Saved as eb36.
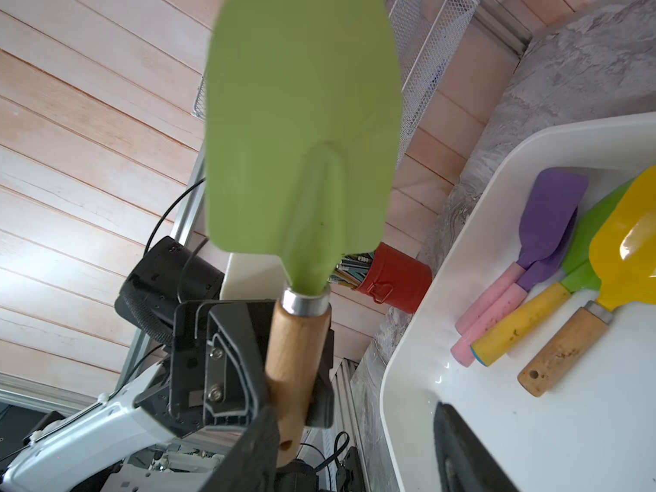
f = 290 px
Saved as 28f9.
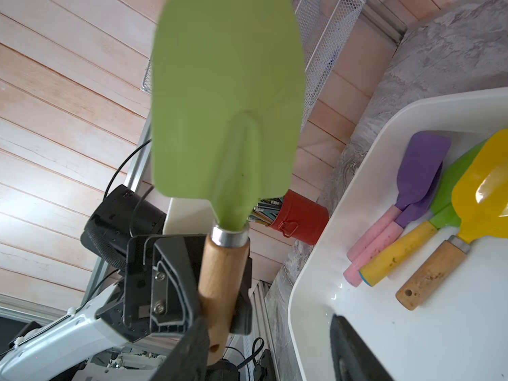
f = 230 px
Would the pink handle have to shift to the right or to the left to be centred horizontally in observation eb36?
Left.
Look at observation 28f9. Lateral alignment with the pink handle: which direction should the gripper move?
Right.
